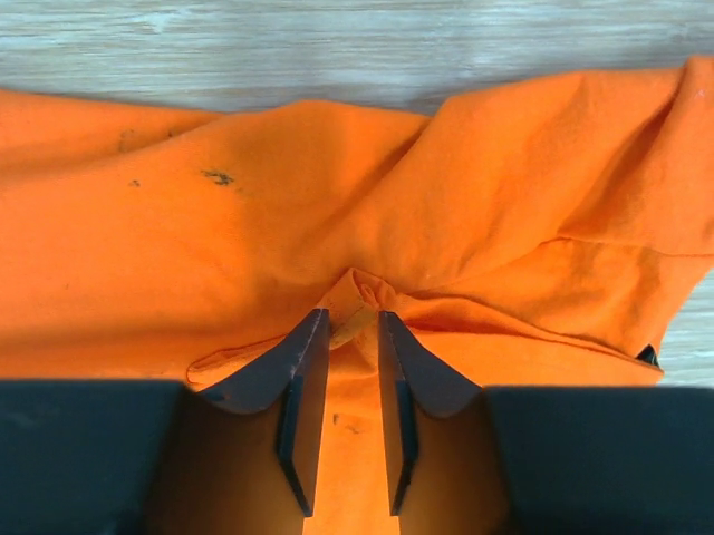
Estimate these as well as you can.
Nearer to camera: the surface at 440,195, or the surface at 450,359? surface at 440,195
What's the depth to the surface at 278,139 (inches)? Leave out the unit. 5
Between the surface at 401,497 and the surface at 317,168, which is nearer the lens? surface at 401,497
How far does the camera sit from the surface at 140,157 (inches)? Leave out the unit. 5
